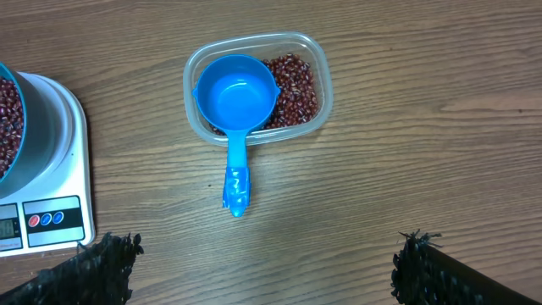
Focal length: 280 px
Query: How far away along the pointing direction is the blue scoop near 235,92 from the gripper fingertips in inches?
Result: About 10.4 inches
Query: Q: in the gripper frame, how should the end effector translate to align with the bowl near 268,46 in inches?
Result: 0.1 inches left, then 2.0 inches up
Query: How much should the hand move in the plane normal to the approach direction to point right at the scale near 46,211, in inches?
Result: 10.6 inches left, then 5.2 inches down
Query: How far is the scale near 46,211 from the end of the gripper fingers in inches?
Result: About 14.1 inches
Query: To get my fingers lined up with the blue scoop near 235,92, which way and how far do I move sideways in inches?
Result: 1.7 inches left
